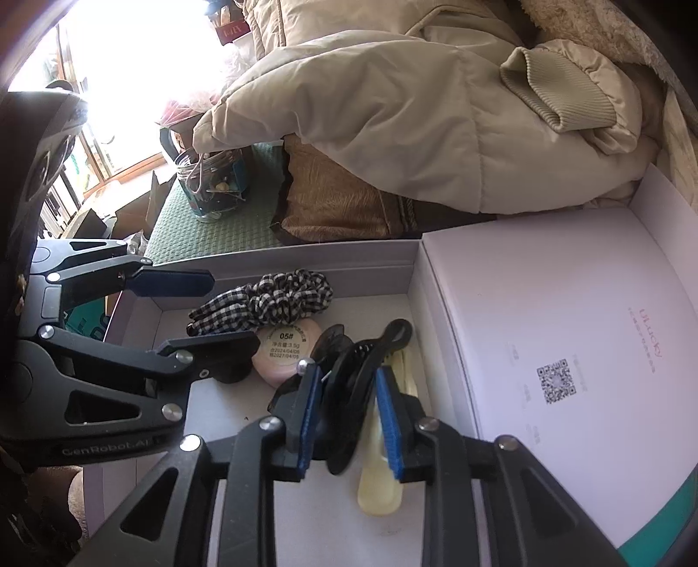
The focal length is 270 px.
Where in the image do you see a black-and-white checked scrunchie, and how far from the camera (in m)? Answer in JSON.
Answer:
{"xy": [271, 301], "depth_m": 0.152}

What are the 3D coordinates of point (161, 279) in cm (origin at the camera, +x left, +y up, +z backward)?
(10.7, 1.3, -12.8)

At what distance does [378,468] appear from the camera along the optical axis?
0.357ft

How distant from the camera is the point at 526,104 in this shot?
10.7 centimetres

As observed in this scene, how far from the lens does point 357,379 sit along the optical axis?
125 mm

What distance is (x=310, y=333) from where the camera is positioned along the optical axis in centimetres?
16.6

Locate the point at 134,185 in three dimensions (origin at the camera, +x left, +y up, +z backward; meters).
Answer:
(1.473, 0.805, -1.285)

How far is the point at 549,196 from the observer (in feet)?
0.418

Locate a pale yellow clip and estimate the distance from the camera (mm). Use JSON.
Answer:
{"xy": [380, 489], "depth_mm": 103}

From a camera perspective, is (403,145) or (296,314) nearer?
(403,145)

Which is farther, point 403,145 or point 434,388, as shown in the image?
point 434,388

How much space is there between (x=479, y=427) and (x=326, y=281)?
12.8cm

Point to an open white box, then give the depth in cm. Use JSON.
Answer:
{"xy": [306, 262], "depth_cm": 17.5}

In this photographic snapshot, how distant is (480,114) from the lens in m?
0.111

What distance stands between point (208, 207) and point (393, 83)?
9.26 inches

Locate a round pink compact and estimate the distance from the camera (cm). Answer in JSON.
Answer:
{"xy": [284, 349], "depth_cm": 15.9}

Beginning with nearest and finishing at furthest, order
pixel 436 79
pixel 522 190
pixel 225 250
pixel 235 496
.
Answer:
pixel 235 496 → pixel 436 79 → pixel 522 190 → pixel 225 250

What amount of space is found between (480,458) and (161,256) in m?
0.327

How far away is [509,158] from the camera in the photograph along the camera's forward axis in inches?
4.64

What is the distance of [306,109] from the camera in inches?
4.88

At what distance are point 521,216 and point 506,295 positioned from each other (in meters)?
0.071
